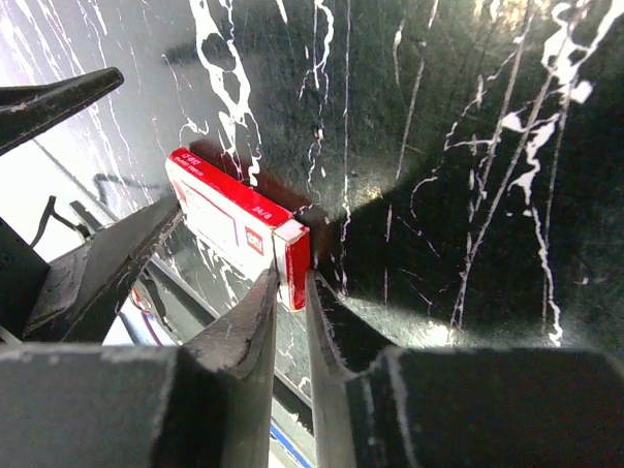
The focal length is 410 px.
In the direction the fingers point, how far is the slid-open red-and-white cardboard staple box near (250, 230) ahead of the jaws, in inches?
0.4
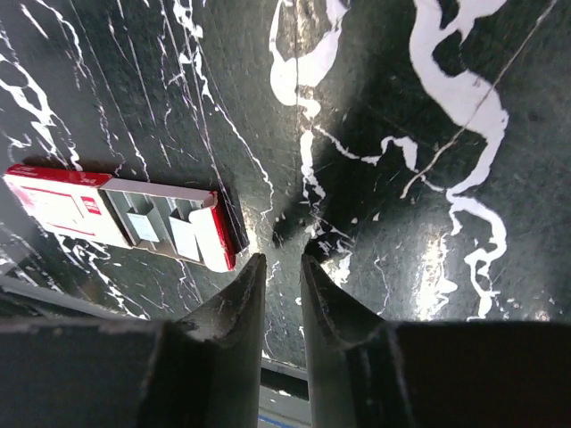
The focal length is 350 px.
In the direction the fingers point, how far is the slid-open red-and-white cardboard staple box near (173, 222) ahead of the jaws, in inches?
0.7
